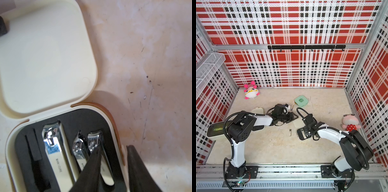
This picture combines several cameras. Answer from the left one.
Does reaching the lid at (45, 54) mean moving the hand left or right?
Should be left.
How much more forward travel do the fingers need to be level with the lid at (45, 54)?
The lid at (45, 54): 2.3 inches.
